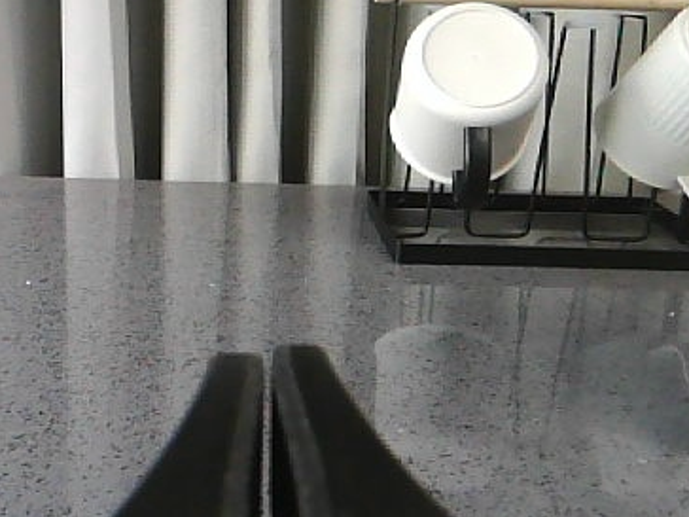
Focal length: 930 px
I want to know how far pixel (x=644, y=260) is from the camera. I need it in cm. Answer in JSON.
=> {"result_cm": 64.1}
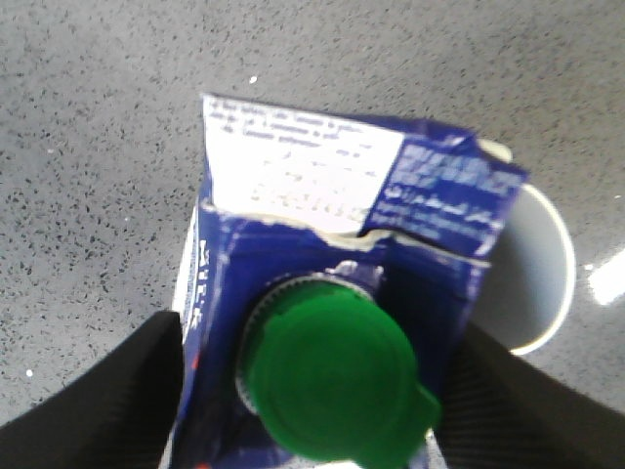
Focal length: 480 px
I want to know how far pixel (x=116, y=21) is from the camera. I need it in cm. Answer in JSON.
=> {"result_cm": 28.5}
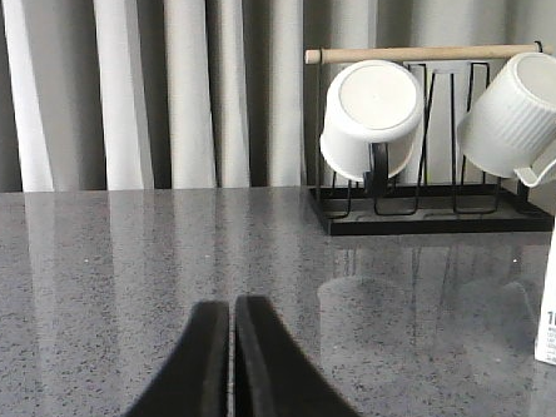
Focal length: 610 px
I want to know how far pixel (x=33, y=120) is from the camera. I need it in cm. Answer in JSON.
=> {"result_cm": 74.5}
